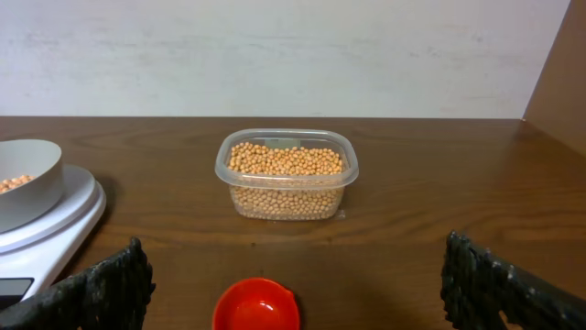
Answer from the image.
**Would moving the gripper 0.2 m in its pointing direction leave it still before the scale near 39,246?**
no

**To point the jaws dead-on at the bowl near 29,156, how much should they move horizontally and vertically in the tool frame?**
0.287 m left, 0.055 m down

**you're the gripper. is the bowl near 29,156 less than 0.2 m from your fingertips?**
no

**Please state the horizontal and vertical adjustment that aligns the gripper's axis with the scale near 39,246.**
0.234 m left, 0.112 m down

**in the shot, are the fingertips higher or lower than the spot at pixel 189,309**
higher

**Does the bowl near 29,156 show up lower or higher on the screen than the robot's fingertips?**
higher

